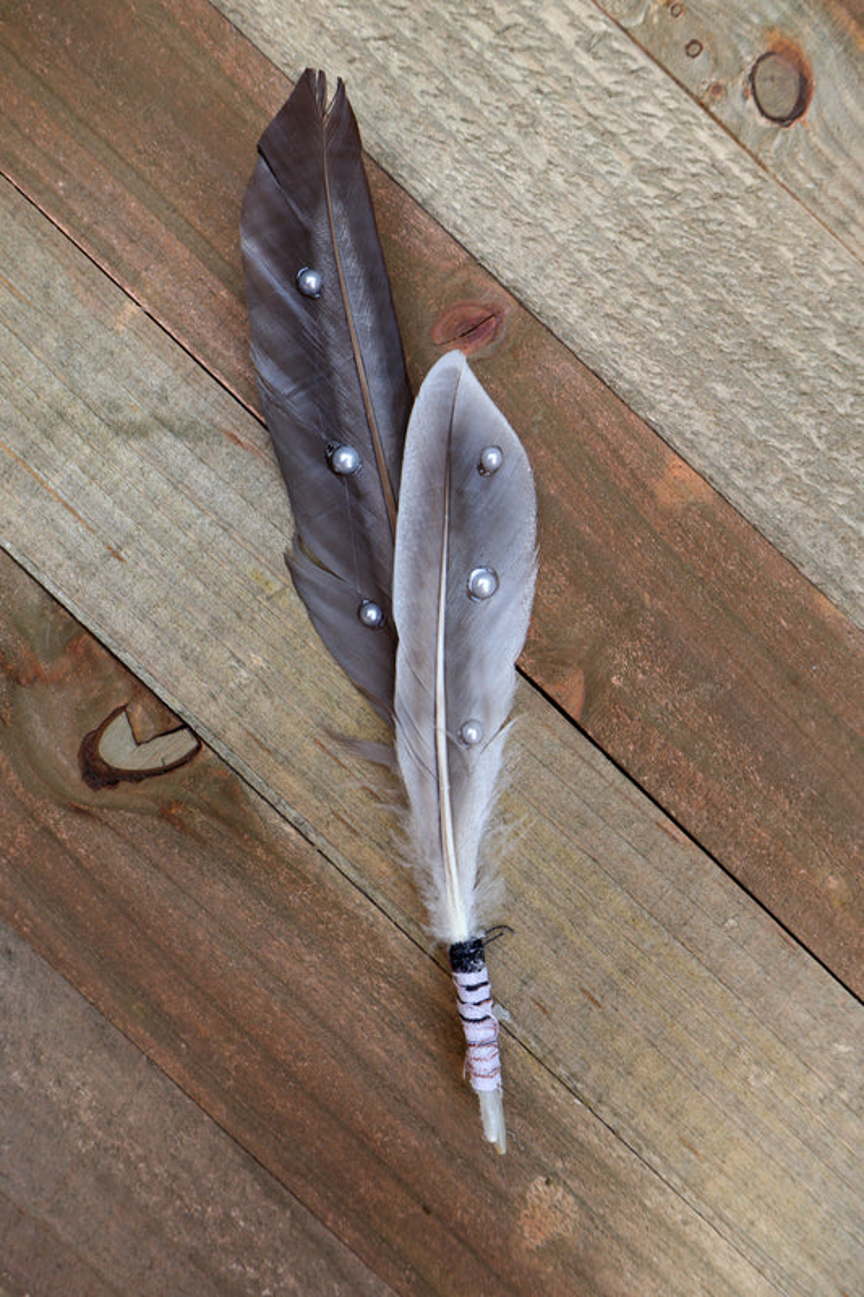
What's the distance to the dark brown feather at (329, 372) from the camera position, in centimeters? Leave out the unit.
26.1
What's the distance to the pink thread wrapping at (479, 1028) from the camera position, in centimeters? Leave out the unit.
26.8
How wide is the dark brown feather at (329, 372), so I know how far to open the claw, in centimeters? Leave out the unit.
3.5
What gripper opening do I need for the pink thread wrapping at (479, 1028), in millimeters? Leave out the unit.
8
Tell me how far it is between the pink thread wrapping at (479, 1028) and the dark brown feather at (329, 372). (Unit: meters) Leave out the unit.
0.170
